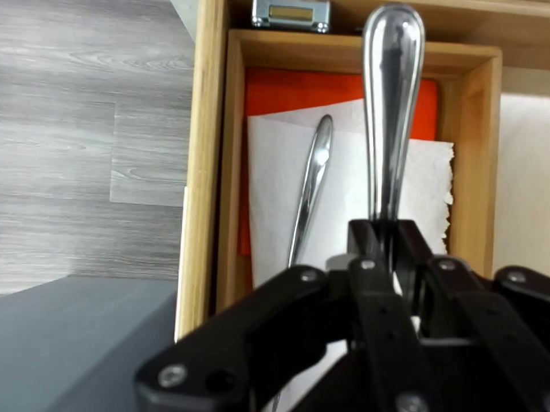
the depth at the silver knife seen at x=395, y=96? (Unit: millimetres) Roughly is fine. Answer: 150 mm.
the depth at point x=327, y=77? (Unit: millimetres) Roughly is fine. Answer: 275 mm.
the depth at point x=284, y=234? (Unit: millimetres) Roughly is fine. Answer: 275 mm.
